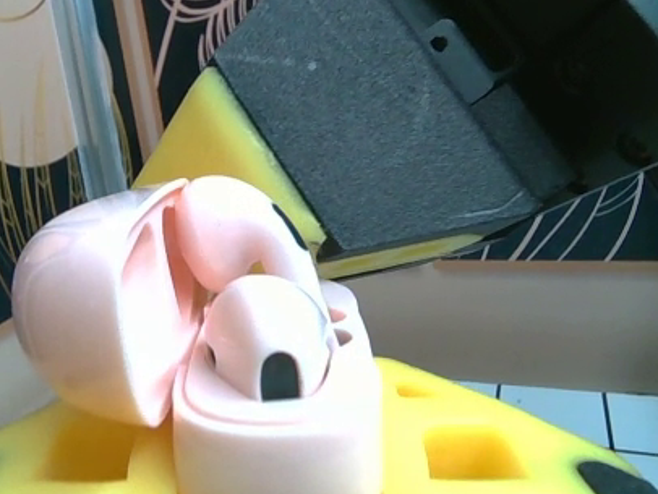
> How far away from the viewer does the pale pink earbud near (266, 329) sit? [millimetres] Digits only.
60
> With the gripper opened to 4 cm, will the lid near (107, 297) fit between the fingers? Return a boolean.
true
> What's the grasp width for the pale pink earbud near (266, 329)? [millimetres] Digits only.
12
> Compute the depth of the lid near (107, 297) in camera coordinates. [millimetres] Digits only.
60
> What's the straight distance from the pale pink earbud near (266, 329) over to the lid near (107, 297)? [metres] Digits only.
0.015
